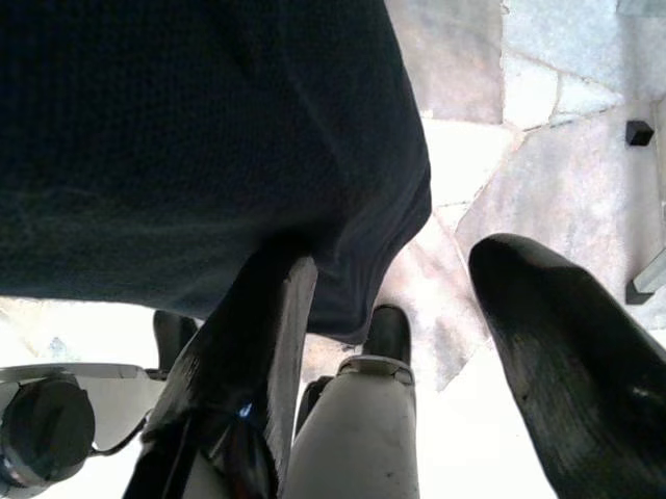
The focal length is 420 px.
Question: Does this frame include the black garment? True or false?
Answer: True.

